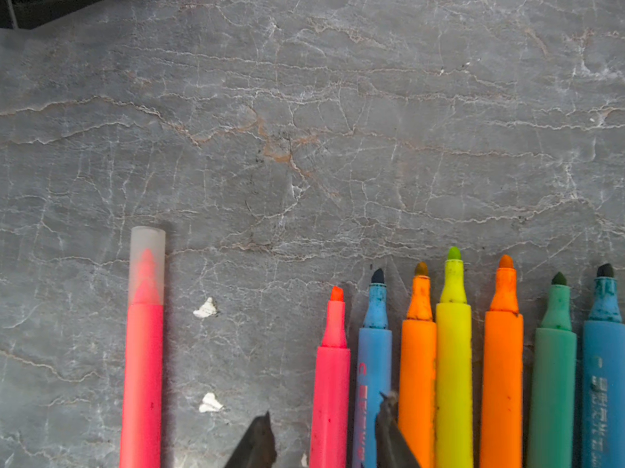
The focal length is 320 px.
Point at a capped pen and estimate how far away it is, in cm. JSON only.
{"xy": [142, 397], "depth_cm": 13.9}
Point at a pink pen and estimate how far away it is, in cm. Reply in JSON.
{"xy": [328, 373], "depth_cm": 13.6}
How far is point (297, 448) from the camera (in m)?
0.14
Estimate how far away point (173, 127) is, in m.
0.18
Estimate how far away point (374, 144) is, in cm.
17.4
